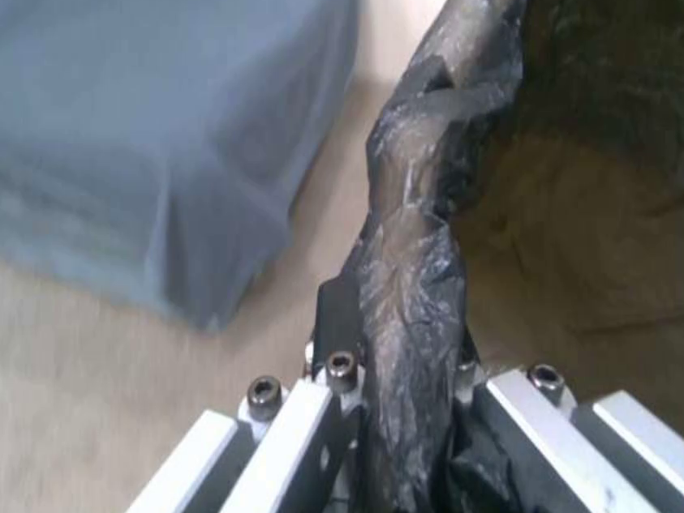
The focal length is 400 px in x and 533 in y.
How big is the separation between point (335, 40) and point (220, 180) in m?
0.431

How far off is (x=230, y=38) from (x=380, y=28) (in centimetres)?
60.8

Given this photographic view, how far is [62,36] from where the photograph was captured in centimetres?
63.1

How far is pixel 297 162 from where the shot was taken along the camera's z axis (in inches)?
27.14

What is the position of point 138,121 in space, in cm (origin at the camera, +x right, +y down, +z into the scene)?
(-24.2, -12.1, 46.9)

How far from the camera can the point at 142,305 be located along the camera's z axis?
693 mm

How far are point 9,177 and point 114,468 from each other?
317mm

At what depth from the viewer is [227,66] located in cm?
55.1

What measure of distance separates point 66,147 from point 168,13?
0.313 m

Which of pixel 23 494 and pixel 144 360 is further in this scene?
pixel 144 360

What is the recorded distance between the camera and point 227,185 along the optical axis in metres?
0.499

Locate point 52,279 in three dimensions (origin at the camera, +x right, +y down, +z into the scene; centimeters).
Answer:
(-55.9, 3.3, 75.7)

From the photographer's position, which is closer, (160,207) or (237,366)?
(160,207)

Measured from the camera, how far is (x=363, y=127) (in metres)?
1.056

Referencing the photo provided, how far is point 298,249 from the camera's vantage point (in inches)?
31.03

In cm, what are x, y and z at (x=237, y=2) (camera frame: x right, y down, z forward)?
(-18.9, -34.3, 70.9)

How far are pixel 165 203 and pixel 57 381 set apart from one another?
35.9cm

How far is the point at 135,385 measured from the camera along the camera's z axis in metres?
0.615

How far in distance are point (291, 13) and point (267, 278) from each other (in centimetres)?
35.6

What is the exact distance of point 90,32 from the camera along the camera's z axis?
25.15 inches

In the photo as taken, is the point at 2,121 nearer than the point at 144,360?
Yes
